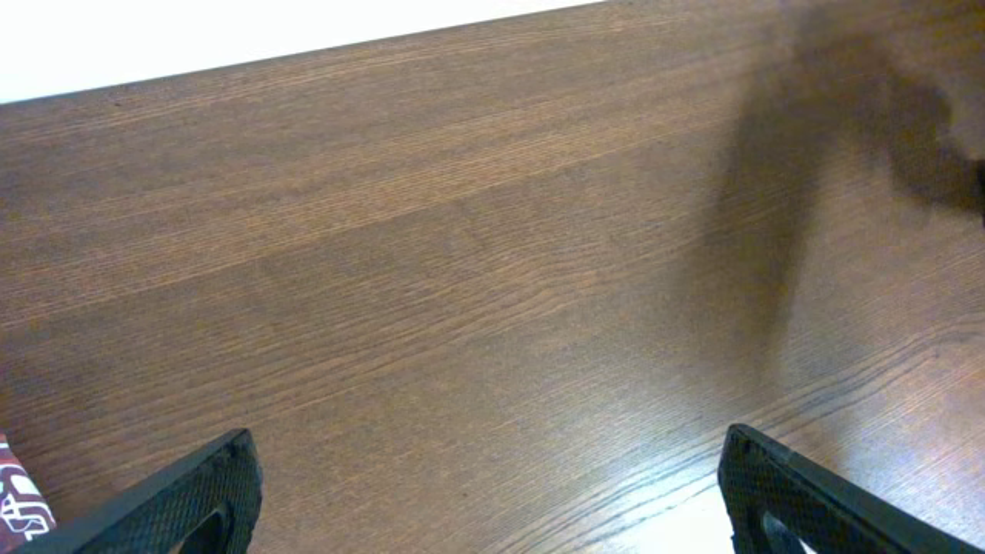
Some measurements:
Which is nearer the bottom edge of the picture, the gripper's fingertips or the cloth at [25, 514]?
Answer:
the cloth at [25, 514]
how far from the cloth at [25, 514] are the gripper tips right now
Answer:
30.2 centimeters
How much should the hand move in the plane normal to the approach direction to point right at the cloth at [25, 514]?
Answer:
left: 24.1 centimeters / down: 15.0 centimeters
